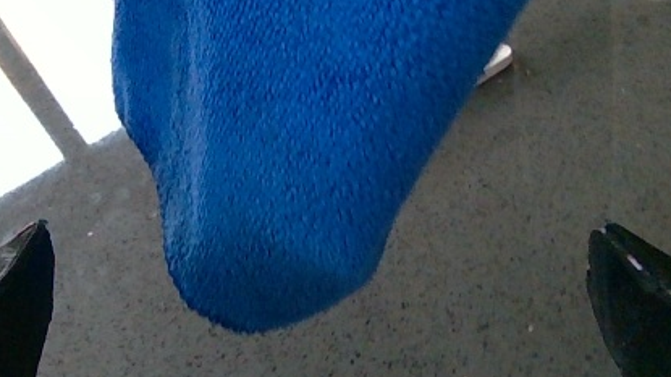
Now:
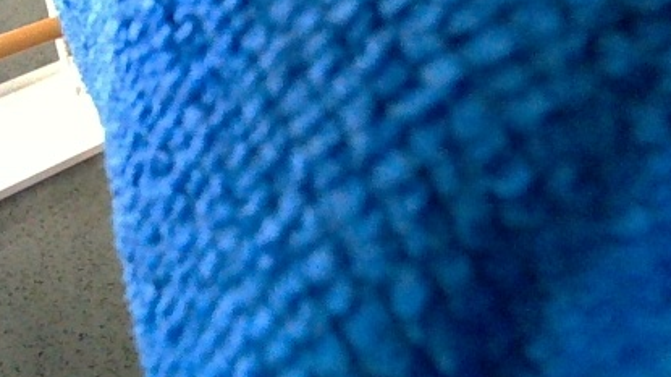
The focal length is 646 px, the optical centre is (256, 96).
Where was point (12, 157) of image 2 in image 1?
hidden
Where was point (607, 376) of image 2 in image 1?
out of view
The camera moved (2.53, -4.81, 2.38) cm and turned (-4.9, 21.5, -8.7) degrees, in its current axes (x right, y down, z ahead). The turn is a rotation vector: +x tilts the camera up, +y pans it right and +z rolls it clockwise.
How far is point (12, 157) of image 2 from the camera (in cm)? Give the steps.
In image 1: hidden, so can't triangulate
Depth ≈ 48.1 cm
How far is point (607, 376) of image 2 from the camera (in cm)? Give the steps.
In image 1: out of view, so can't triangulate
Depth ≈ 4.9 cm
